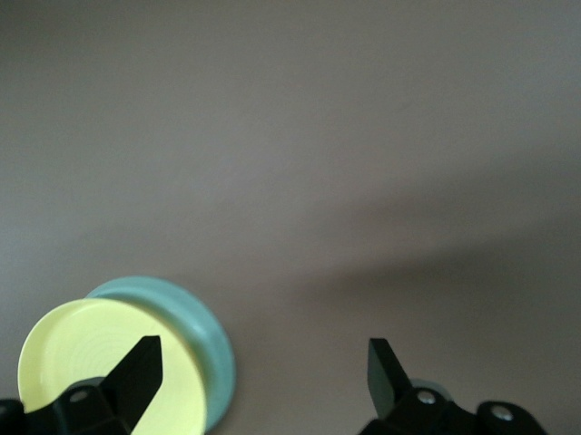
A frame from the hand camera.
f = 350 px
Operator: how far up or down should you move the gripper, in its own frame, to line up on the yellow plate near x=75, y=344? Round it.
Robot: 3 in down
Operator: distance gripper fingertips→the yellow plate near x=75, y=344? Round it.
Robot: 10 in
